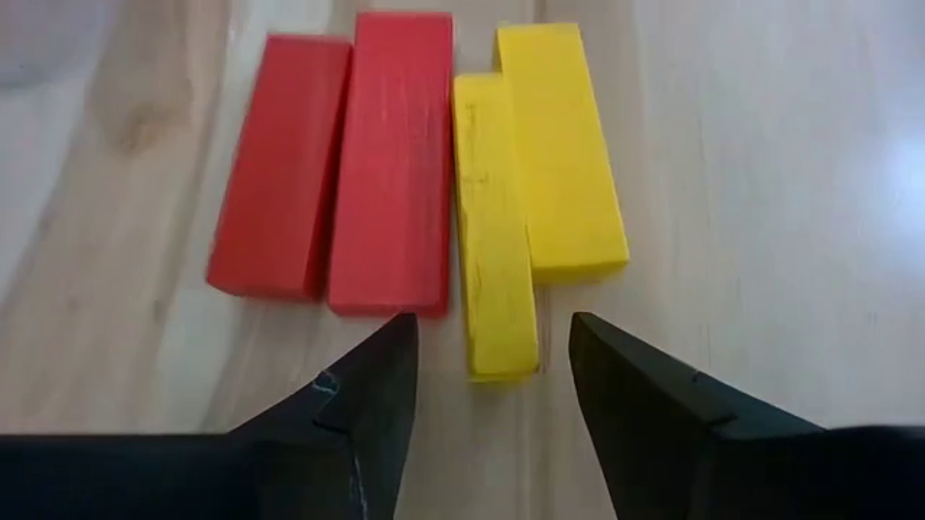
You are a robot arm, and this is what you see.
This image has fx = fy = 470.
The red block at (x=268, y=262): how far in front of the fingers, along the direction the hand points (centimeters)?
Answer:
1.1
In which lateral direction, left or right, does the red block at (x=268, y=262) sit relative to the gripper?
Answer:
left
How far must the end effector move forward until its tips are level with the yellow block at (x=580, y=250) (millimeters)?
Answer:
15
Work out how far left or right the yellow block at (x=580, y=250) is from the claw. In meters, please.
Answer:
0.019 to the right
